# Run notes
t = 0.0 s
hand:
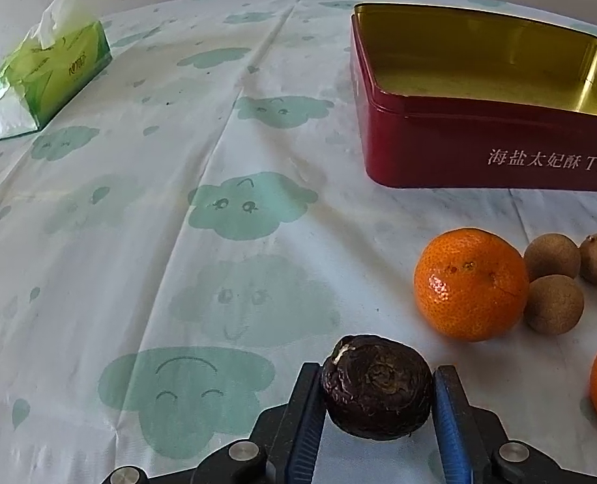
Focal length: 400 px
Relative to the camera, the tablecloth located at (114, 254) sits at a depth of 0.19 m.
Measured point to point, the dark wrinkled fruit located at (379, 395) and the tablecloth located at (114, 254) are 0.15 m apart.
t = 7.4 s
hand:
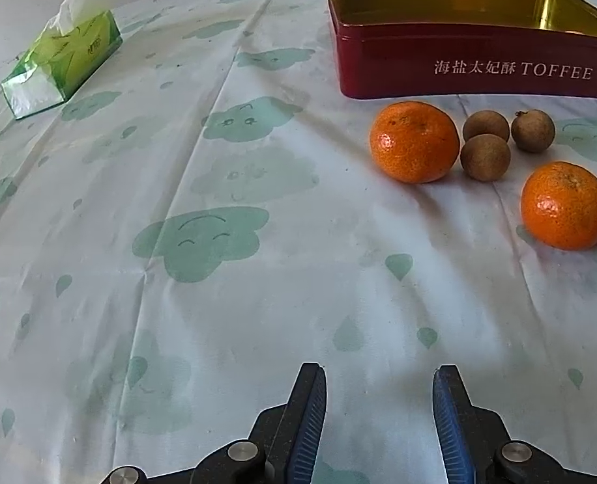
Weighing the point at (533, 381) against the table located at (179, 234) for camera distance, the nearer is the point at (533, 381).
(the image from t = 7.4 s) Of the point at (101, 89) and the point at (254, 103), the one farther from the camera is the point at (101, 89).
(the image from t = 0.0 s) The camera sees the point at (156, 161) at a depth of 0.23 m.
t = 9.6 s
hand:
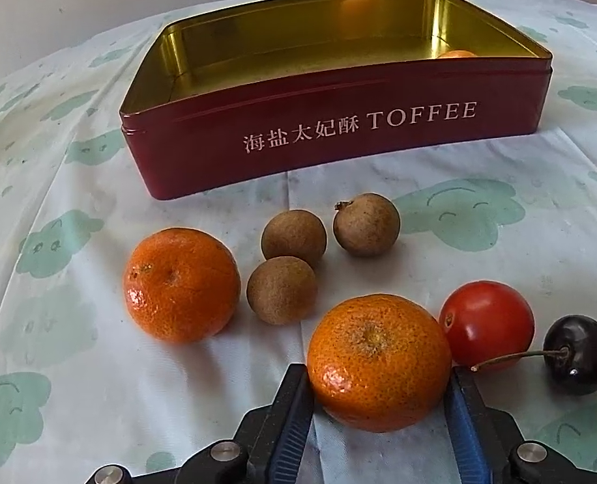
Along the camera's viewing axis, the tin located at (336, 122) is 0.19 m out.
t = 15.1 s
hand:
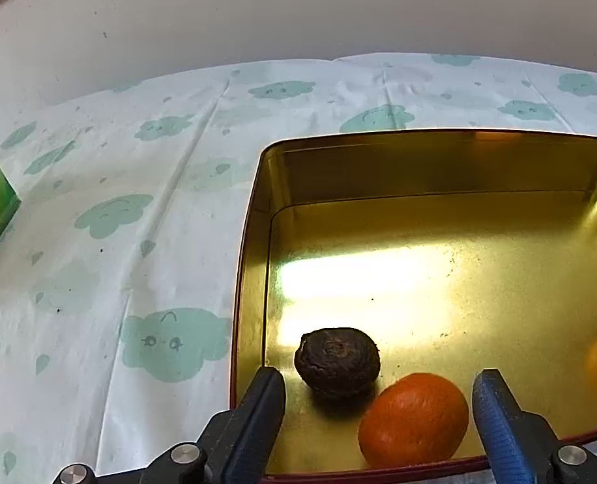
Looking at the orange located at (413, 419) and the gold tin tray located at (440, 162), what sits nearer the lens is the orange.
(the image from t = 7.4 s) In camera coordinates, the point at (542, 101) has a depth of 0.23 m.
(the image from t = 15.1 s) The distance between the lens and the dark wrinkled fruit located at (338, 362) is 0.15 m.
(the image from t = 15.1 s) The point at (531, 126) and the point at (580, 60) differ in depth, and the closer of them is the point at (531, 126).
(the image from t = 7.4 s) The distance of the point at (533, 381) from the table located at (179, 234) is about 0.17 m.
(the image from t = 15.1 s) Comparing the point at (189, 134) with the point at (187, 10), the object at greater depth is the point at (187, 10).
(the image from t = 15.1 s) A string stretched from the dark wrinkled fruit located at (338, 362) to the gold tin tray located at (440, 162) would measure 0.14 m.
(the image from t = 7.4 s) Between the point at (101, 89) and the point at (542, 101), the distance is 0.39 m.
